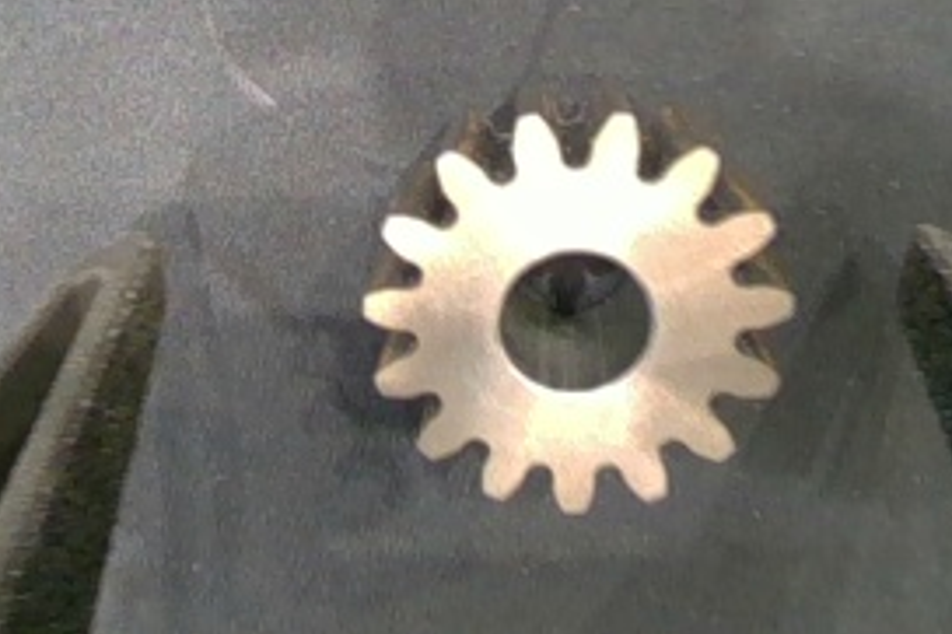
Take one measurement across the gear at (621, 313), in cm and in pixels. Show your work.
Actual span: about 4.2 cm
Edge pixels: (365, 313), (789, 313)
Span in pixels = 789 - 365 = 424 px
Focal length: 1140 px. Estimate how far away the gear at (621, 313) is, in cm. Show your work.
Distance from the camera = focal length * actual span / span in pixels = 1140 * 4.2 / 424 = 11.3 cm
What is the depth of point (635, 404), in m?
0.12
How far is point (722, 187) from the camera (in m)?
0.11
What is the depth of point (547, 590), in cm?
15.4
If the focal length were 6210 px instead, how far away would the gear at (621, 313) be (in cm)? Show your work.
Distance from the camera = focal length * actual span / span in pixels = 6210 * 4.2 / 424 = 61.5 cm
